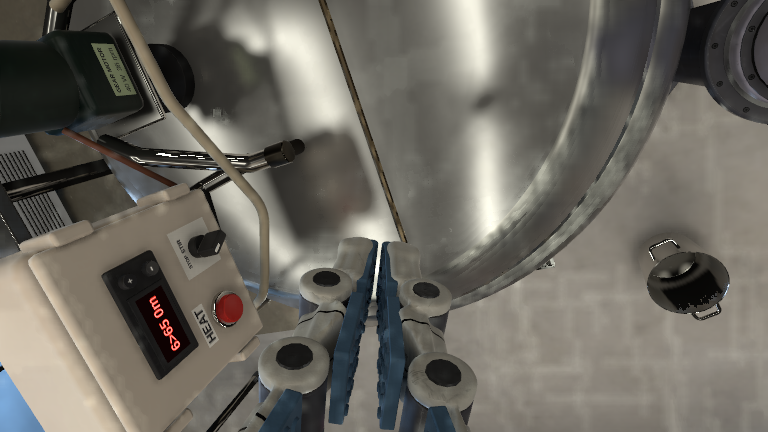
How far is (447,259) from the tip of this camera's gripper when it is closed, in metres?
0.321

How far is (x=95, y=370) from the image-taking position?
0.891 feet

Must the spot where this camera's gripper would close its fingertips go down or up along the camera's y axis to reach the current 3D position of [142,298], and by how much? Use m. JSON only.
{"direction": "down", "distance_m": 0.034}

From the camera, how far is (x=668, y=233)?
133.9 cm

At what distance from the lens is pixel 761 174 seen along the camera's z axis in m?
1.226

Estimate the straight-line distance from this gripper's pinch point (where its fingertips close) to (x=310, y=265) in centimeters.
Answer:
37.8

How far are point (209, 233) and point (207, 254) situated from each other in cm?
2.0

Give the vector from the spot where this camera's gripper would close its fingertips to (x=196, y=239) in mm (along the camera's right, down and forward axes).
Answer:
(-153, -5, 215)

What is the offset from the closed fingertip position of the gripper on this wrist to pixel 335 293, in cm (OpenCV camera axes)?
(-1.0, -0.4, -2.3)

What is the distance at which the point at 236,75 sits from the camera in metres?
0.446

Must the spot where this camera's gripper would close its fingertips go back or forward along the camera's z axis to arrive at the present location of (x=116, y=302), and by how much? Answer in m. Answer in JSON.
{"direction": "forward", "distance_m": 0.151}

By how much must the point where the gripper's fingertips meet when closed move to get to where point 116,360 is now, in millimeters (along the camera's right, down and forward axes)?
(-175, 71, 144)

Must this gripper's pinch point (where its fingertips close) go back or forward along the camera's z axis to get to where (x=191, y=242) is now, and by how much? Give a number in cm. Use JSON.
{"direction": "forward", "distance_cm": 21.5}

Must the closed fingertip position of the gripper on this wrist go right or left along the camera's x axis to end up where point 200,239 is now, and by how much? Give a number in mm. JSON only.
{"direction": "left", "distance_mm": 152}

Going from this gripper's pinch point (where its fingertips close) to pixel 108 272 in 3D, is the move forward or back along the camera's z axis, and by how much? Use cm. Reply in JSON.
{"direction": "forward", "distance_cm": 14.9}

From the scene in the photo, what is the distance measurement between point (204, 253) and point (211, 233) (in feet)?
0.061

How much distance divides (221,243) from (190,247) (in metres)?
0.026

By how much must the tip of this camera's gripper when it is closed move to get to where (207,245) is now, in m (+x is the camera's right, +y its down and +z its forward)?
(-0.142, -0.001, 0.210)

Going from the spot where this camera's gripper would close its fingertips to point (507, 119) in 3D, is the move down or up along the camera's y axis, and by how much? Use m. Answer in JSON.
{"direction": "up", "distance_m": 0.113}

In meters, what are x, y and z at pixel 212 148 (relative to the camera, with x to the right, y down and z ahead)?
(-0.157, -0.062, 0.387)
